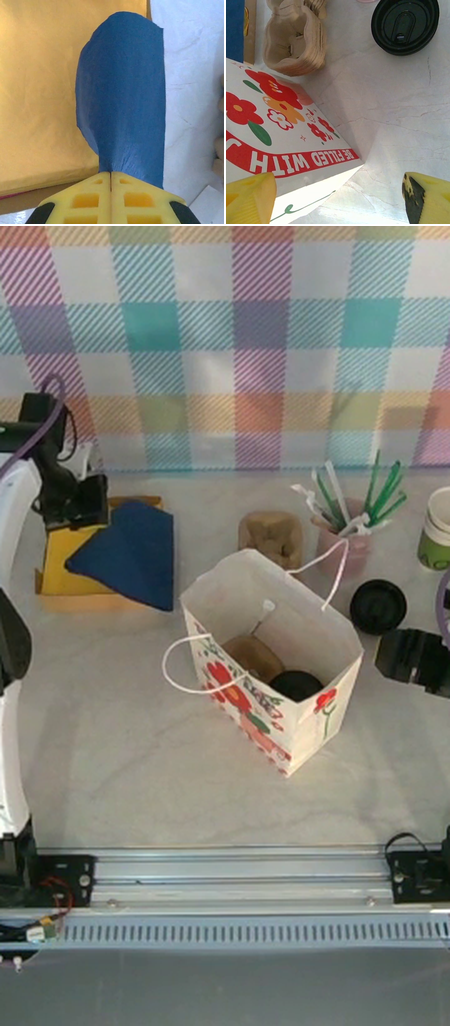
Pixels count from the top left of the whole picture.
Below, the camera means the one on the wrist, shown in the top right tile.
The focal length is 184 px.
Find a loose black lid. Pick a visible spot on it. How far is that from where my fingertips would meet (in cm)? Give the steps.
Where the fingertips would meet: at (338, 181), depth ≈ 9.3 cm
Loose black lid: at (403, 23), depth ≈ 27.0 cm
Ahead = object depth - fingertip depth = 27.0 - 9.3 = 17.7 cm
Right of the fingertips ≈ 10.0 cm
Down from the fingertips ≈ -16.8 cm
Distance = √(ahead² + right² + down²) = √(17.7² + 10.0² + (-16.8)²) = 26.4 cm
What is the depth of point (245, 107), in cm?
17.2
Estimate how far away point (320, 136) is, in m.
0.247
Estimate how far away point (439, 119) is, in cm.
25.6
